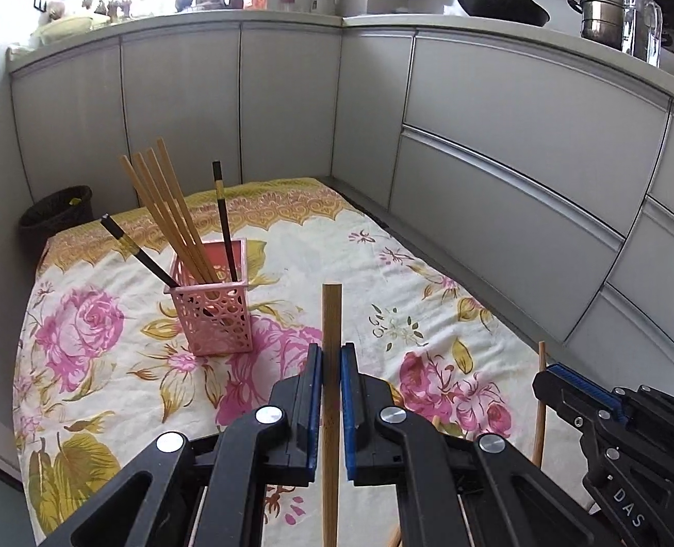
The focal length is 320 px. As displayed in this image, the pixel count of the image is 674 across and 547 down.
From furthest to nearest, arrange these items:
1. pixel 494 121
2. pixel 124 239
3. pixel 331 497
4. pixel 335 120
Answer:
pixel 335 120, pixel 494 121, pixel 124 239, pixel 331 497

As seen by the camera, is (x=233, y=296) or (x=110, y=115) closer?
(x=233, y=296)

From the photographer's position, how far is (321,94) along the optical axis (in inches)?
43.26

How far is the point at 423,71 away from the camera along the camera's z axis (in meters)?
0.77

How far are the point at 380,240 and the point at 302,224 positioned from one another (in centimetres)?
13.6

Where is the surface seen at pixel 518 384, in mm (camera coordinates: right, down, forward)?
(209, 127, 307)

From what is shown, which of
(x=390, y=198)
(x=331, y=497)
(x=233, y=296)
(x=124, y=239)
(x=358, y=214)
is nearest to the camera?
(x=331, y=497)

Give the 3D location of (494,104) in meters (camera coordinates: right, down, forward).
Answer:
(0.389, -0.416, 0.634)

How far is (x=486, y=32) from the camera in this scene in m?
0.55

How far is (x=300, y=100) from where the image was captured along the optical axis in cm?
107.3

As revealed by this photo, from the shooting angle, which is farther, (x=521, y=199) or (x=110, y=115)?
(x=110, y=115)

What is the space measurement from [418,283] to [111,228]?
15.02 inches

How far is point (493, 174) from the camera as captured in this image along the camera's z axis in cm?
71.4

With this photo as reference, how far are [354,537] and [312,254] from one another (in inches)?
14.95

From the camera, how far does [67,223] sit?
0.59 metres

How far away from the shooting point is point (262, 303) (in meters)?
0.39

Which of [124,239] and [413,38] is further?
[413,38]

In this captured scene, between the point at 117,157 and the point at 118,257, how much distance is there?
65.0 cm

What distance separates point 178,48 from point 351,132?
2.350 feet

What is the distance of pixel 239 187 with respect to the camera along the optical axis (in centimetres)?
62.4

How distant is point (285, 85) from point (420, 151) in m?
0.55

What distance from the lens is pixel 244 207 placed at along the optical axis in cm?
57.4

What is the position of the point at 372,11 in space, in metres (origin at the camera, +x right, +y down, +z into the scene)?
(0.173, -1.271, 1.148)
